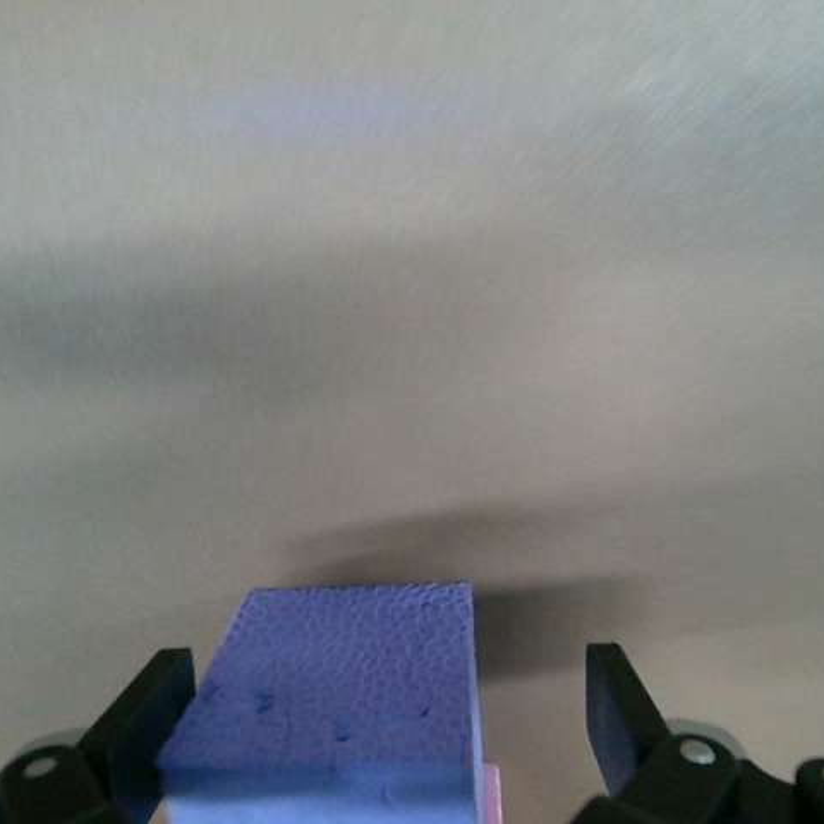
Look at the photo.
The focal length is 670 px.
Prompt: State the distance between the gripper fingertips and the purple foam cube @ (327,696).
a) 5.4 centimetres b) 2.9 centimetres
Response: b

